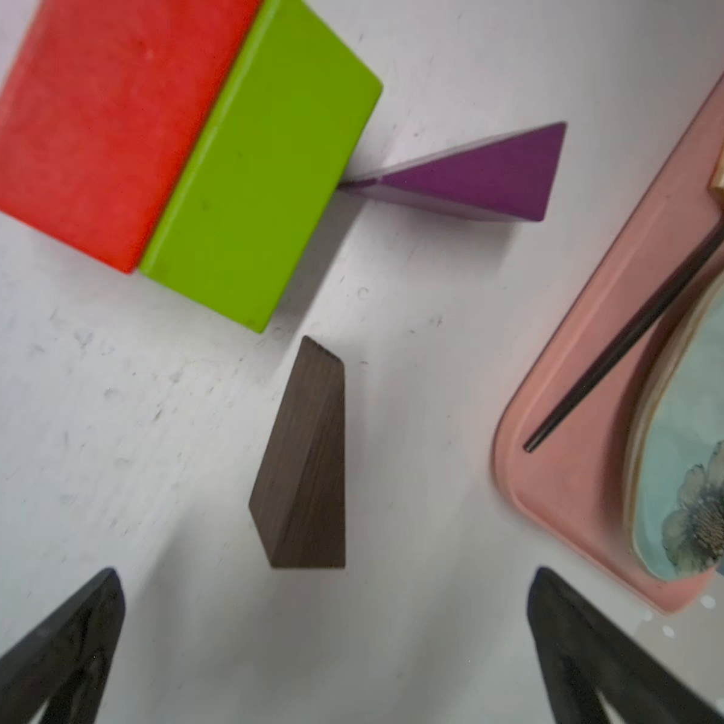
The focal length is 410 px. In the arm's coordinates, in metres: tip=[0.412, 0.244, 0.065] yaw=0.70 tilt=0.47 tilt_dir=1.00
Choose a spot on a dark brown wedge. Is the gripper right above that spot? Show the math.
Dark brown wedge: pixel (304, 458)
Going straight down, the gripper lands at: (294, 524)
Gap right in the picture: about 0.003 m
Gap up in the picture: about 0.018 m
Picture right, in the arm's axes = (cos(yaw), sin(yaw)) = (cos(0.70), sin(0.70)) = (0.765, 0.644)
Picture up, in the arm's axes = (-sin(yaw), cos(yaw)) = (-0.644, 0.765)
Move = gap right * picture right + gap up * picture up = 0.003 * (0.765, 0.644) + 0.018 * (-0.644, 0.765) = (-0.009, 0.016) m
New position = tip + move = (0.412, 0.244) + (-0.009, 0.016) = (0.403, 0.260) m
Length of the move = sqrt((-0.009)^2 + 0.016^2) = 0.018 m
Lined up (within 0.02 m)? 0.018 < 0.02, so yes
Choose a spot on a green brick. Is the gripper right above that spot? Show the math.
Green brick: pixel (258, 181)
Going straight down, the gripper lands at: (294, 524)
Gap right in the picture: about -0.006 m
Gap up in the picture: about 0.084 m
Picture right, in the arm's axes = (cos(yaw), sin(yaw)) = (cos(0.70), sin(0.70)) = (0.765, 0.644)
Picture up, in the arm's axes = (-sin(yaw), cos(yaw)) = (-0.644, 0.765)
Move = gap right * picture right + gap up * picture up = -0.006 * (0.765, 0.644) + 0.084 * (-0.644, 0.765) = (-0.059, 0.060) m
New position = tip + move = (0.412, 0.244) + (-0.059, 0.060) = (0.353, 0.304) m
Length of the move = sqrt((-0.059)^2 + 0.060^2) = 0.084 m
Lined up (within 0.02 m)? 0.084 >= 0.02, so no
